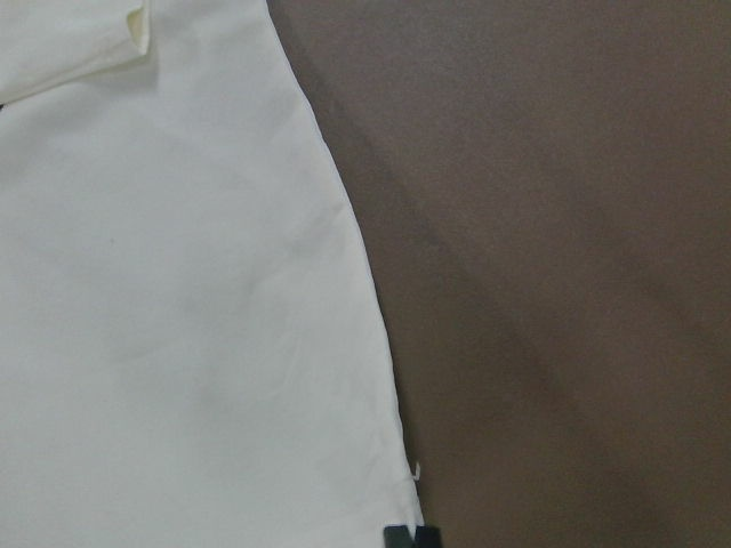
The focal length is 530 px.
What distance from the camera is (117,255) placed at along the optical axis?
24.3cm

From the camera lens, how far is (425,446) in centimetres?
19.9

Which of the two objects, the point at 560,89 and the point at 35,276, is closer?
the point at 560,89

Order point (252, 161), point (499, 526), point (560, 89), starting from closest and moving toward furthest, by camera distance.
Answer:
point (499, 526), point (560, 89), point (252, 161)

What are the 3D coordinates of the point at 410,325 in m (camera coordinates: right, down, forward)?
(0.017, 0.021, 0.209)

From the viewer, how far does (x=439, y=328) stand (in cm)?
20.6

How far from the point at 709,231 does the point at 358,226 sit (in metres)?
0.132

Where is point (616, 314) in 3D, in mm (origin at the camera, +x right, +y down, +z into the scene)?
(91, 15, 193)

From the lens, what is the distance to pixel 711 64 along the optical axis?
202 millimetres

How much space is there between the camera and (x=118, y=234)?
24.5cm

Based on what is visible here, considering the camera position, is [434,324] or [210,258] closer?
[434,324]

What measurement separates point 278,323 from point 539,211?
4.51 inches

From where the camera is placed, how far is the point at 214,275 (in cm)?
23.1

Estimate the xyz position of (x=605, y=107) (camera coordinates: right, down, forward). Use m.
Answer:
(0.094, -0.065, 0.208)

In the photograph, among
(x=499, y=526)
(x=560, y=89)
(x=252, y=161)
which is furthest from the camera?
(x=252, y=161)

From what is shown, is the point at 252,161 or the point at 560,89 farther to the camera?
the point at 252,161

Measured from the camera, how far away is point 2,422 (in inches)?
9.45

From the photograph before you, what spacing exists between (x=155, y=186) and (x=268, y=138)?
0.191 feet

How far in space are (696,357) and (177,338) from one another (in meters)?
0.202

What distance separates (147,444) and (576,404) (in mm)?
173

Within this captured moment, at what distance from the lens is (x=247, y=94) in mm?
245

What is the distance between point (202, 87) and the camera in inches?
9.88

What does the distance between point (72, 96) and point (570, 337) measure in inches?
10.23
